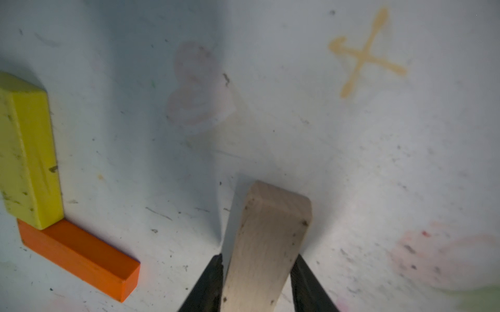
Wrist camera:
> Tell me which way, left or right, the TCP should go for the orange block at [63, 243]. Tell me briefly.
It's left for the orange block at [63, 243].
